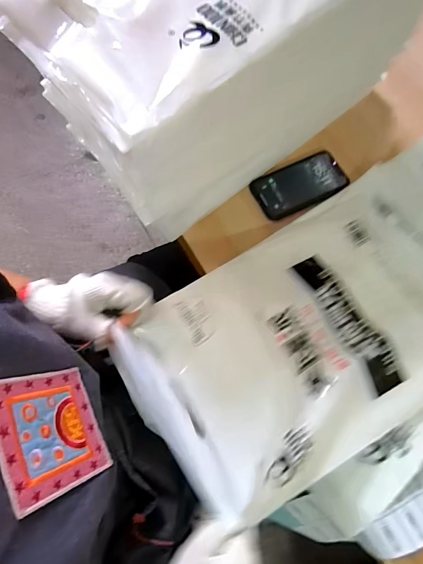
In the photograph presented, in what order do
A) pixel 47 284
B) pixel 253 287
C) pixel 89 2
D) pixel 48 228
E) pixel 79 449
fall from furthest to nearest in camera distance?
1. pixel 48 228
2. pixel 253 287
3. pixel 47 284
4. pixel 89 2
5. pixel 79 449

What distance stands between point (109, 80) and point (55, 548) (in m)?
0.34

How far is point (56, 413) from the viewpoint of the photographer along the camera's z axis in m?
0.25

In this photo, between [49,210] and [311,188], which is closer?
[311,188]

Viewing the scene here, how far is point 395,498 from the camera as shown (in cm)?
41.5

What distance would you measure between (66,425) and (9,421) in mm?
43

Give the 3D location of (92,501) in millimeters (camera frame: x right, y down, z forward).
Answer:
(-81, 151, 238)

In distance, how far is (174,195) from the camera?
0.44 meters

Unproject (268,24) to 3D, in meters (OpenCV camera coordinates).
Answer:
(0.053, -0.238, 0.322)

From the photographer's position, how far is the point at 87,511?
0.23 m

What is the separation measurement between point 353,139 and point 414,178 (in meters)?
0.12

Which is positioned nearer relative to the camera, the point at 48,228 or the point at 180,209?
the point at 180,209

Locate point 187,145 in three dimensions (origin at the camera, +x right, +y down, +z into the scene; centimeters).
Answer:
(-2.5, -14.0, 35.5)

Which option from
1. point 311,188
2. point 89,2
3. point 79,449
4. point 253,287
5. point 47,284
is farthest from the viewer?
point 311,188

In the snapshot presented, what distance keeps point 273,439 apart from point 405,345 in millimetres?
229

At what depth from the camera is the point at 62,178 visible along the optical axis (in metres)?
1.50

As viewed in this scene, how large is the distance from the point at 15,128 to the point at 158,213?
1532 millimetres

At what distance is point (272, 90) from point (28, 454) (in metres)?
0.40

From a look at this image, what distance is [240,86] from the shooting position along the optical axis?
32.7 cm

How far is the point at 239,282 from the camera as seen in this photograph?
446 millimetres

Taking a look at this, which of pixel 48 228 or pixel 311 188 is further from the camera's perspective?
pixel 48 228

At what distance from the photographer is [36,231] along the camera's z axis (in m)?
1.41

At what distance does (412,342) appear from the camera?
0.46 meters
